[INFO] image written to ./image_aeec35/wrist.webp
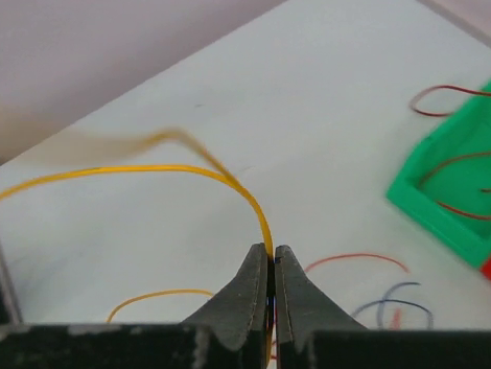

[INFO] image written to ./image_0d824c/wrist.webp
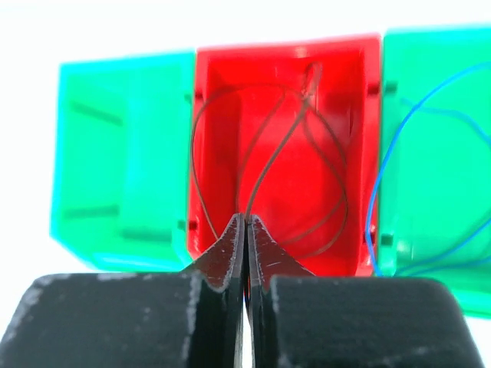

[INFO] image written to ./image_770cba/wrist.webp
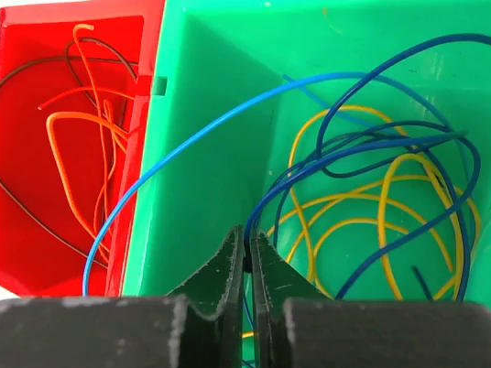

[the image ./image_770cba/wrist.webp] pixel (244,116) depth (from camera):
154mm
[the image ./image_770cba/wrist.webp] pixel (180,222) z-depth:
135mm
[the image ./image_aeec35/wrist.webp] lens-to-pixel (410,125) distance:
515mm
